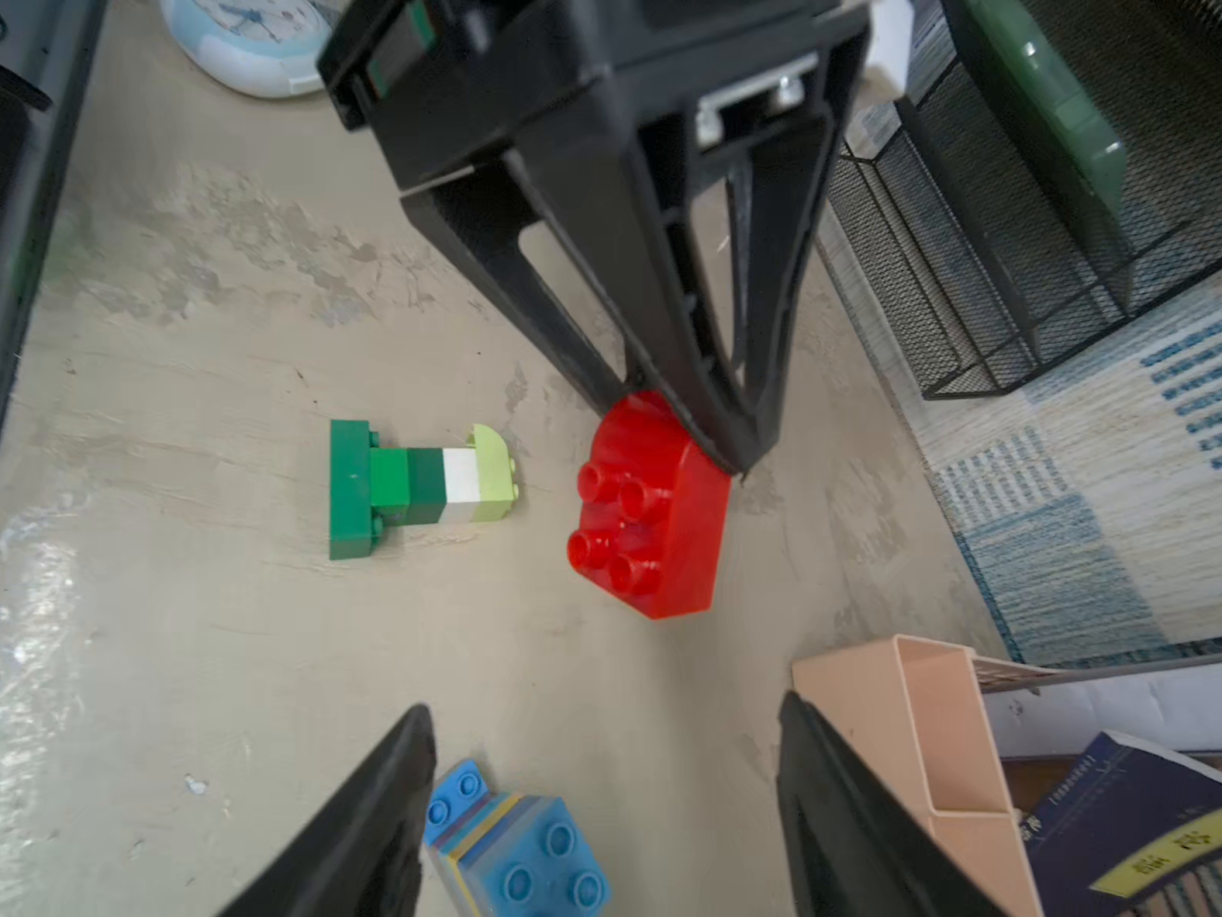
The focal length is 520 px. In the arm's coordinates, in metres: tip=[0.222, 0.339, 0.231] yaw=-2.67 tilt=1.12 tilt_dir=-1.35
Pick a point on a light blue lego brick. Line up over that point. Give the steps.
Light blue lego brick: at (460, 789)
Going straight down, the gripper lands at: (403, 793)
Gap right in the picture ≈ 0.022 m
Gap up in the picture ≈ 0.001 m
Picture right, in the arm's axes = (cos(yaw), sin(yaw)) = (cos(-2.67), sin(-2.67)) = (-0.891, -0.454)
Picture up, in the arm's axes = (-sin(yaw), cos(yaw)) = (0.454, -0.891)
Move = gap right · picture right + gap up · picture up = 0.022 · (-0.891, -0.454) + 0.001 · (0.454, -0.891) = (-0.019, -0.011) m
New position = tip + move = (0.222, 0.339) + (-0.019, -0.011) = (0.203, 0.328) m
Distance to move = √((-0.019)² + (-0.011)²) = 0.022 m
Lined up before moving (within 0.02 m)? 0.022 ≥ 0.02, so no
